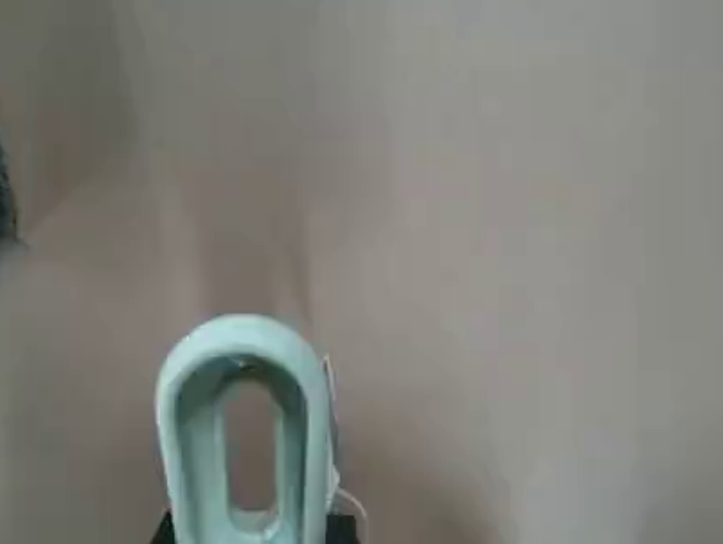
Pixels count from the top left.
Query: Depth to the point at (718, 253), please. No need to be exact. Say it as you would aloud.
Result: Twenty-nine centimetres.
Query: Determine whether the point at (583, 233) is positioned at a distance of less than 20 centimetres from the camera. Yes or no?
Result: No.
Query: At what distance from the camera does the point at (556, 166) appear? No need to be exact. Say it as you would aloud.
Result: Twenty-nine centimetres.
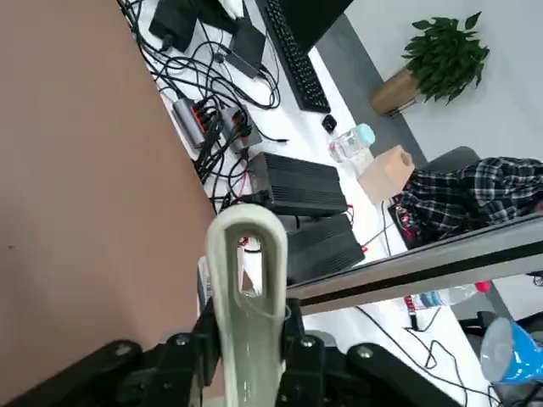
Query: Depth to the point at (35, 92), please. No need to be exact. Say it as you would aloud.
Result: Forty-seven centimetres.
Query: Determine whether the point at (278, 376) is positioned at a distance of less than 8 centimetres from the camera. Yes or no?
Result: No.
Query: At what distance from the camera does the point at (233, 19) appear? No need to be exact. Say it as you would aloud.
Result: Eighty-five centimetres.
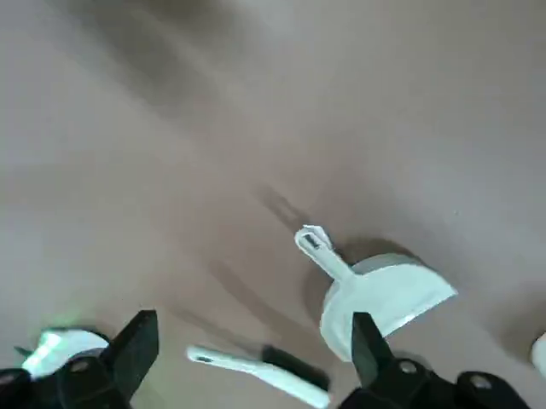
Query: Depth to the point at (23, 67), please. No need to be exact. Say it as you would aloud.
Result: Fifty-one centimetres.
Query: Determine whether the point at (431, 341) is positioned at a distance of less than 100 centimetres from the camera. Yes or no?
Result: Yes.
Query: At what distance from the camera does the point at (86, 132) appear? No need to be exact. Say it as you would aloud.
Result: Fifty-four centimetres.
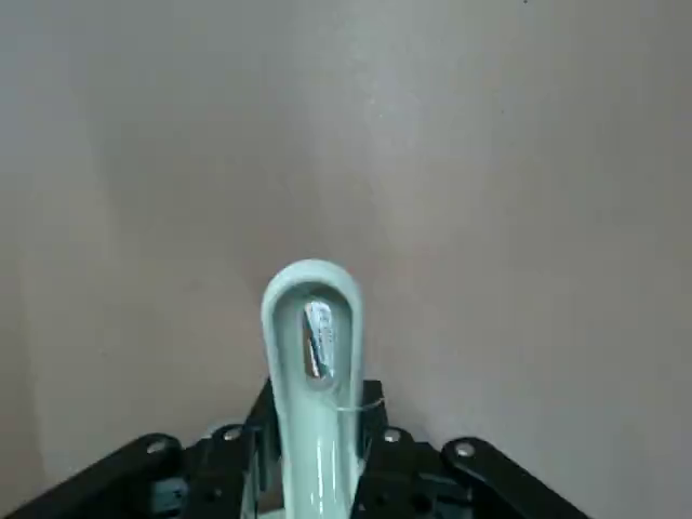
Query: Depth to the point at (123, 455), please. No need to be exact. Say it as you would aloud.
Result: Ten centimetres.
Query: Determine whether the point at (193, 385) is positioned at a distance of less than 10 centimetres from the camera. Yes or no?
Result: No.
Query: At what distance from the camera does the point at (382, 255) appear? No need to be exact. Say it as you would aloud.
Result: Twenty-two centimetres.
